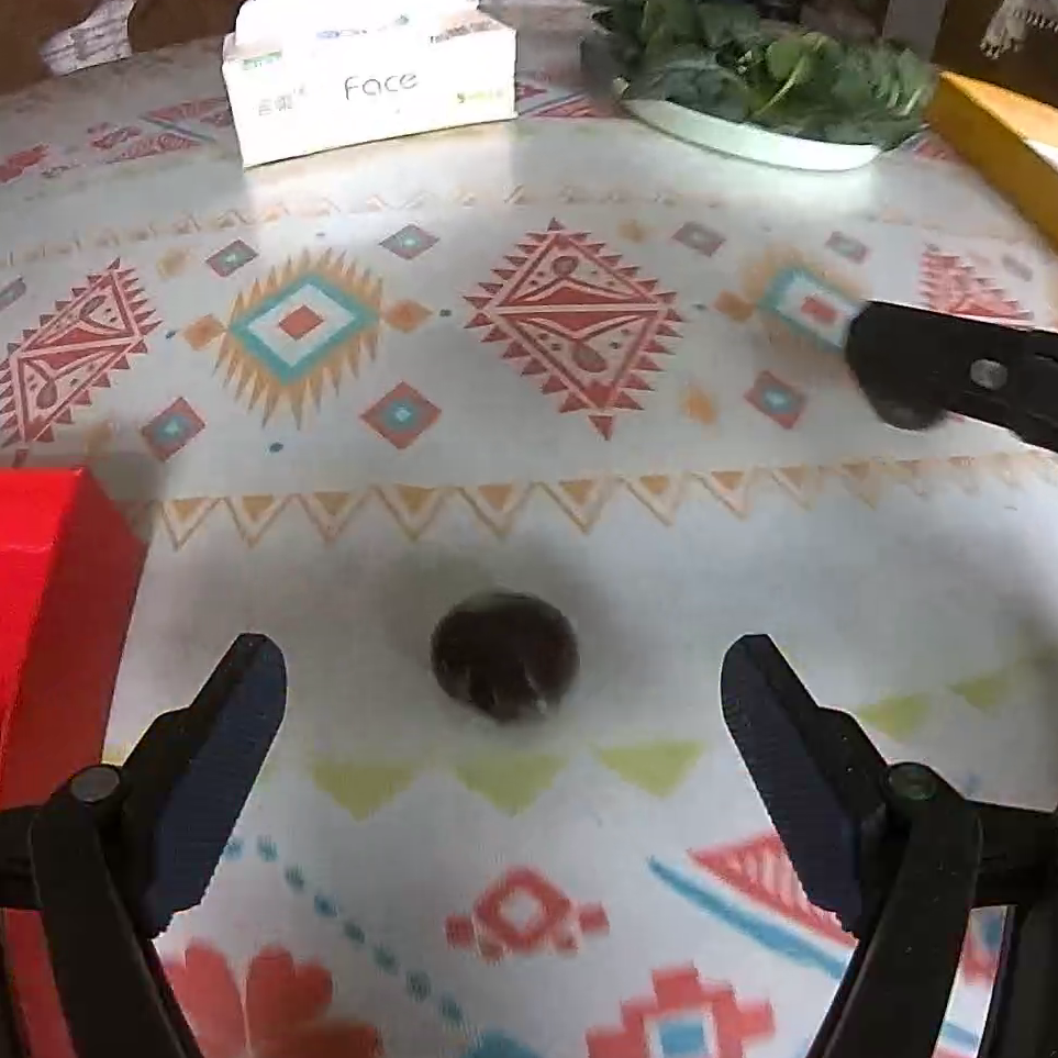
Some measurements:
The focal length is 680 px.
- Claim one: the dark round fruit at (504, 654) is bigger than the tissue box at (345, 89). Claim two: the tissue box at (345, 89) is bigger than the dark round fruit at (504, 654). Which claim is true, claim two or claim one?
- Claim two.
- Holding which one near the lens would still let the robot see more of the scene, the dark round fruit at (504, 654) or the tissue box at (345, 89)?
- The dark round fruit.
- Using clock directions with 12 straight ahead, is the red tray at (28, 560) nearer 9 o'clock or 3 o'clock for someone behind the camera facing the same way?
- 9 o'clock.
